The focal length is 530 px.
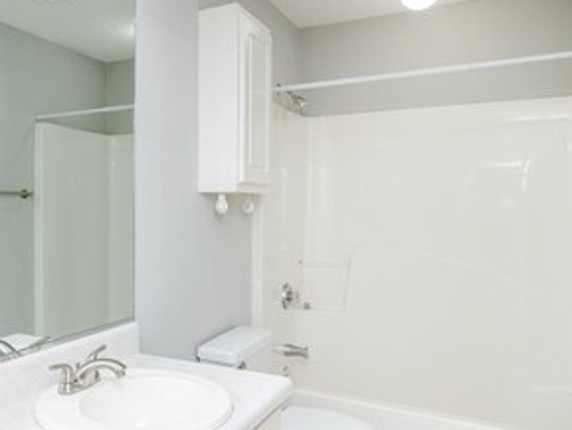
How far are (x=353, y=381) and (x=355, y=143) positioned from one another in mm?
1312

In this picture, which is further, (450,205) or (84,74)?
(450,205)

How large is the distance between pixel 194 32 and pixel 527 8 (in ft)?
6.14

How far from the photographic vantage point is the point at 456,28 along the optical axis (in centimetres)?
314

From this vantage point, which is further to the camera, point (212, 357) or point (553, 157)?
point (553, 157)

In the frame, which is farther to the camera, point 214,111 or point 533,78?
point 533,78

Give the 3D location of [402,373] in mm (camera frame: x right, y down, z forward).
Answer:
(587, 853, 3004)

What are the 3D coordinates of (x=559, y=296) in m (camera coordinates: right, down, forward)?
(1.24, 0.39, 2.81)

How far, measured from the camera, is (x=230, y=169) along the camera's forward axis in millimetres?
2044

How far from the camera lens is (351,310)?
3055 mm

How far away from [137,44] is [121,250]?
27.2 inches

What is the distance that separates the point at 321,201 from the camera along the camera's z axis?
10.4 ft

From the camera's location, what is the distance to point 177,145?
6.37 feet

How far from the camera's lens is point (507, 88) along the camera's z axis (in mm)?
3088

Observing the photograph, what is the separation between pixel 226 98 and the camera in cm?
204

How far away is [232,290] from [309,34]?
5.82ft

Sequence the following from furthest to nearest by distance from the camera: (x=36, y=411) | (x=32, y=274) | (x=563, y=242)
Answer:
1. (x=563, y=242)
2. (x=32, y=274)
3. (x=36, y=411)

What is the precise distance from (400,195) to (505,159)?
0.52 m

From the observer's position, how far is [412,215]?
307 centimetres

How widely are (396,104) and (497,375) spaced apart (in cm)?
153

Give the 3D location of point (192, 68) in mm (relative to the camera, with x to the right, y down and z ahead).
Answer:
(-376, -571, 2038)

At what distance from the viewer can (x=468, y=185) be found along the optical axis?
2.99 meters

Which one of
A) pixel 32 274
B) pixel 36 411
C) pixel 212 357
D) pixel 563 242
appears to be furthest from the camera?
pixel 563 242
